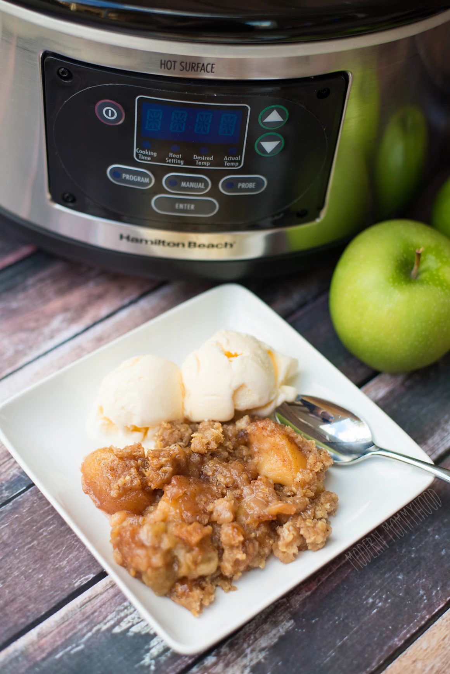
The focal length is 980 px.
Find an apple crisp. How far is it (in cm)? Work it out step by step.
Position in the image: (211, 503)
Edges: (112, 517), (334, 493)
Size in pixels = √((334 - 112)² + (517 - 493)²) = 223 px
Physical size ≈ 12.4 cm
Depth = focal length × physical size / size in pixels = 980 × 12.4 / 223 = 54.5 cm
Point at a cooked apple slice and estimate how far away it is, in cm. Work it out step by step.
Position in the image: (275, 451)
Edges: (254, 421), (294, 480)
Size in pixels = √((294 - 254)² + (480 - 421)²) = 71 px
Physical size ≈ 4.1 cm
Depth = focal length × physical size / size in pixels = 980 × 4.1 / 71 = 56.6 cm
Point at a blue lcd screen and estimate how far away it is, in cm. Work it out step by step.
Position in the image: (191, 123)
Edges: (142, 120), (239, 127)
Size in pixels = √((239 - 142)² + (127 - 120)²) = 97 px
Physical size ≈ 5.6 cm
Depth = focal length × physical size / size in pixels = 980 × 5.6 / 97 = 56.6 cm
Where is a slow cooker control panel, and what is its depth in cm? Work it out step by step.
Position in the image: (189, 146)
Edges: (48, 138), (331, 154)
Size in pixels = √((331 - 48)² + (154 - 138)²) = 283 px
Physical size ≈ 16.7 cm
Depth = focal length × physical size / size in pixels = 980 × 16.7 / 283 = 57.8 cm
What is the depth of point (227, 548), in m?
0.524
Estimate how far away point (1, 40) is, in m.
0.549
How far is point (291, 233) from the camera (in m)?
0.632
